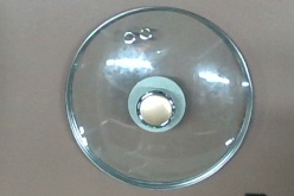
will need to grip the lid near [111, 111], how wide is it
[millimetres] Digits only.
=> 243
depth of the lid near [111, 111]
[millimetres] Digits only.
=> 604
